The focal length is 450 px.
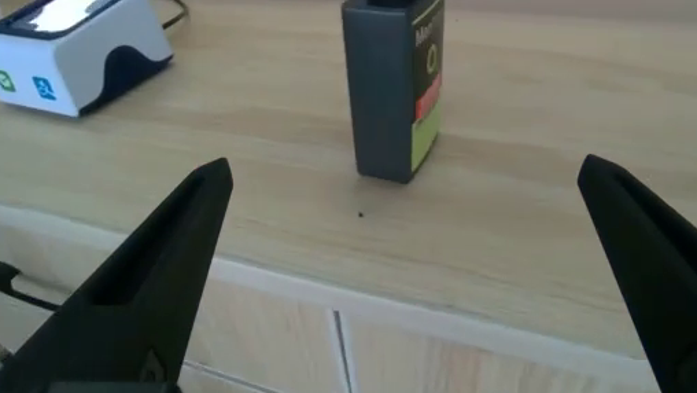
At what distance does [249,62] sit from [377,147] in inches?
8.45

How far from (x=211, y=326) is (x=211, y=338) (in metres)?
0.02

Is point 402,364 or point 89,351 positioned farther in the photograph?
point 402,364

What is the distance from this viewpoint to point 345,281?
22.2 cm

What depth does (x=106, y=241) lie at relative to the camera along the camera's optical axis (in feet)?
0.90

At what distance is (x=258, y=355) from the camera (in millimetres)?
318

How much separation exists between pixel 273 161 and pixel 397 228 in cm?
10.2

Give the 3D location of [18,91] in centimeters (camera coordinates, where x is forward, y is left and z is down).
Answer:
(36.5, 25.8, -8.3)

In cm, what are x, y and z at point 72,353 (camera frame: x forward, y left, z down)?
(6.9, 4.1, 2.3)

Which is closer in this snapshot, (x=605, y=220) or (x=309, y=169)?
(x=605, y=220)

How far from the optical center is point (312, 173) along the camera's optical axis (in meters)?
0.28

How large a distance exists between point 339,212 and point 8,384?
0.648 ft

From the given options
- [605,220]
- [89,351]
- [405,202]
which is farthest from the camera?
[405,202]

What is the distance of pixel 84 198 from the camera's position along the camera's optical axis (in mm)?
292

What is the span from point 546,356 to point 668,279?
0.431 feet

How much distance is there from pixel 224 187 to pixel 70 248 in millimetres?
237

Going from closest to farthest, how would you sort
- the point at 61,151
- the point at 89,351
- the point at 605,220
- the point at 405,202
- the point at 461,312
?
1. the point at 89,351
2. the point at 605,220
3. the point at 461,312
4. the point at 405,202
5. the point at 61,151

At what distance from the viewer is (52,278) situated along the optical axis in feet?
1.14

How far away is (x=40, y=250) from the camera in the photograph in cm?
32.1

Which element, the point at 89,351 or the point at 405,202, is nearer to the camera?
the point at 89,351

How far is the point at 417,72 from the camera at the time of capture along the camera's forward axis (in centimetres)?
22.4

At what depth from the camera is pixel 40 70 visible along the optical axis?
340 millimetres

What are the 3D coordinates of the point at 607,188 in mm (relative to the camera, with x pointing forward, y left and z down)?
(102, -61, -2)
